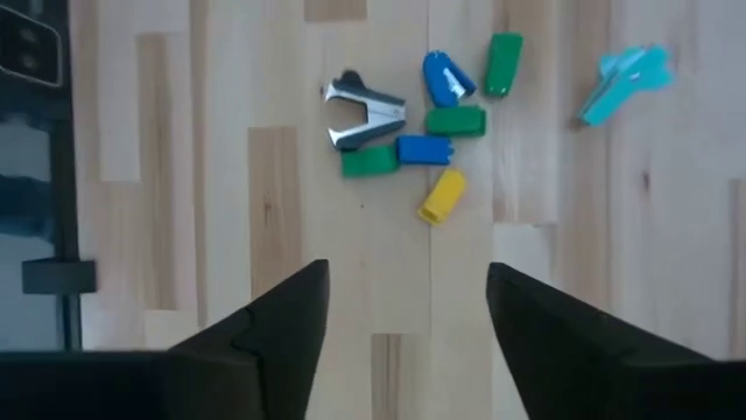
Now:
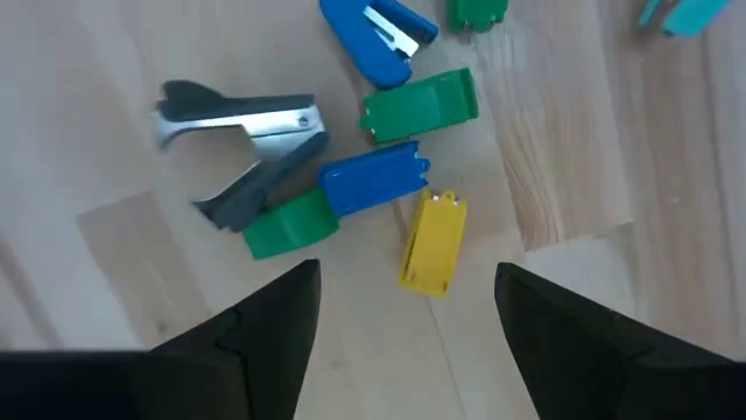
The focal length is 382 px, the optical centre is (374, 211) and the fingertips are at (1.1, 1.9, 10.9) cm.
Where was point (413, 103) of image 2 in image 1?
[454, 116]
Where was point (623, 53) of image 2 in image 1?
[566, 130]
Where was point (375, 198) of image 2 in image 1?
[422, 159]
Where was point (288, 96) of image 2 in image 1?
[394, 97]
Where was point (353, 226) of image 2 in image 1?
[403, 174]
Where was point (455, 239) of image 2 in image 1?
[454, 196]
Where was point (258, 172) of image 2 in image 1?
[364, 129]
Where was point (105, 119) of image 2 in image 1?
[290, 82]
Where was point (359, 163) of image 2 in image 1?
[419, 138]
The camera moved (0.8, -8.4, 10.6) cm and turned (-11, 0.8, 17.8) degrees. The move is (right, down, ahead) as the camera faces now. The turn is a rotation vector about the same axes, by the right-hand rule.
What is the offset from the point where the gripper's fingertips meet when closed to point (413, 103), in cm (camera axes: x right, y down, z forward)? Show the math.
Same point in image 1: (454, 116)
Lens distortion: small
Corrected for the turn = (454, 116) rotated by (11, -0.8, -17.8) degrees = (407, 13)
Parallax in y = 13 - 103 = -90 px
Pixels from centre = 13 - 211 = -198 px
Depth = (focal length * move down - pixels from centre * move ahead) / parallax = (382 * (-8.4) - (-198) * 10.6) / (-90) = (-3208.8 - (-2098.8)) / (-90) = -1110 / (-90) = 12.3 cm
Right of the camera = (x - centre x) * depth / focal length = (413 - 374) * 12.3 / 382 = 1.3 cm
Down from the camera = (y - centre y) * depth / focal length = (103 - 211) * 12.3 / 382 = -3.5 cm
Offset = (right, down, depth) - fingertips = (1.3, -3.5, 12.3) - (1.1, 1.9, 10.9) = (0.2, -5.4, 1.4) cm
Is that point where the fingertips would close? no
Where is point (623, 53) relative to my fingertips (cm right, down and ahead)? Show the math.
Same point in image 1: (566, 130)
Lens distortion: small
Corrected for the turn = (566, 130) rotated by (11, -0.8, -17.8) degrees = (526, -9)
Parallax in x = 526 - 623 = -97 px
Pixels from centre = 526 - 374 = 152 px
Depth = (focal length * move right - pixels from centre * move ahead) / parallax = (382 * 0.8 - 152 * 10.6) / (-97) = (305.6 - 1611.2) / (-97) = -1305.6 / (-97) = 13.5 cm
Right of the camera = (x - centre x) * depth / focal length = (623 - 374) * 13.5 / 382 = 8.8 cm
Down from the camera = (y - centre y) * depth / focal length = (53 - 211) * 13.5 / 382 = -5.6 cm
Offset = (right, down, depth) - fingertips = (8.8, -5.6, 13.5) - (1.1, 1.9, 10.9) = (7.7, -7.5, 2.6) cm
Is that point where the fingertips would close? no
